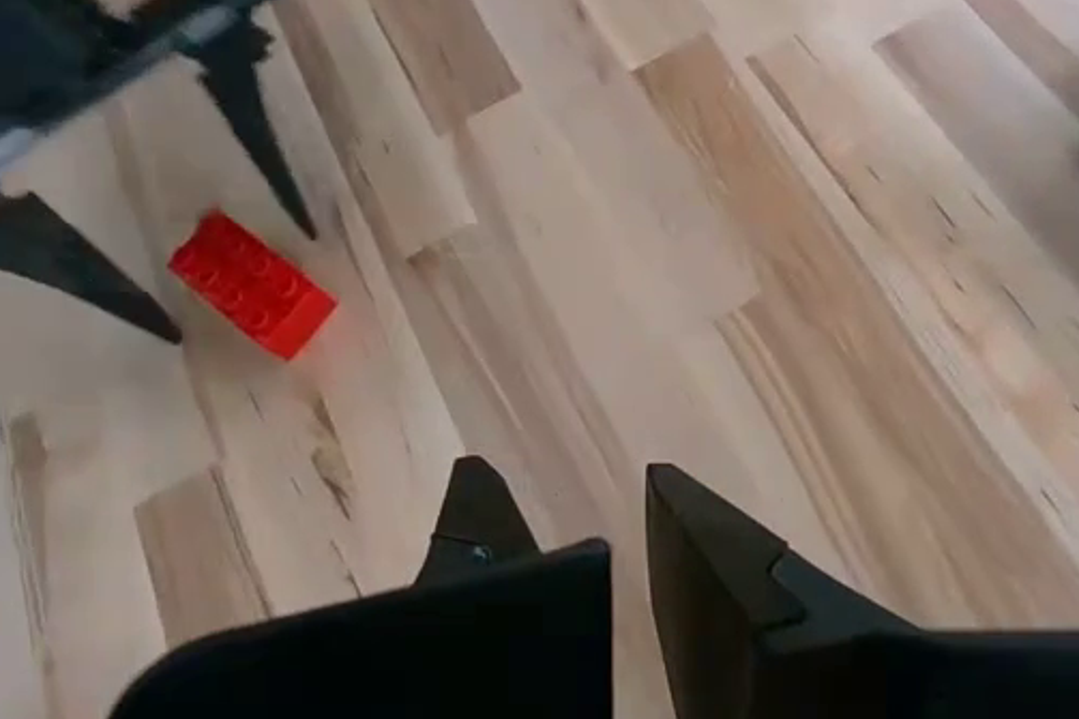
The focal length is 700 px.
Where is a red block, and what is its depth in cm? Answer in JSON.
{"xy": [249, 284], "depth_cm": 27.4}
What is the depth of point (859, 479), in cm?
23.8
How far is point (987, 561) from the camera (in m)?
0.23
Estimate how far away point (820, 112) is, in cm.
28.3
